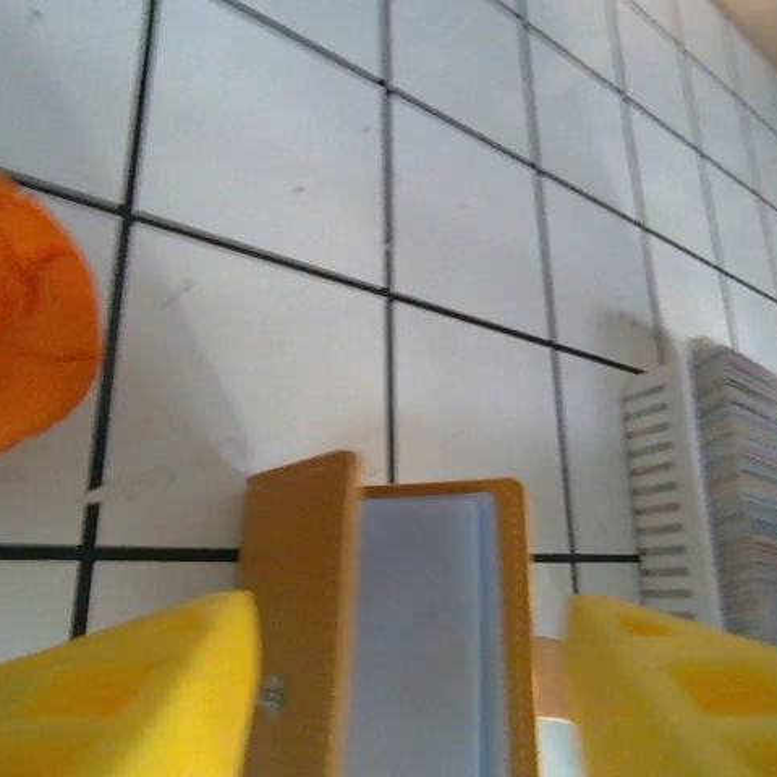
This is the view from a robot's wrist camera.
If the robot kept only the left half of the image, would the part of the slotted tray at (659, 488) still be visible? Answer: no
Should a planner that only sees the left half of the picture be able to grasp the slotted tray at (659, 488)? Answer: no
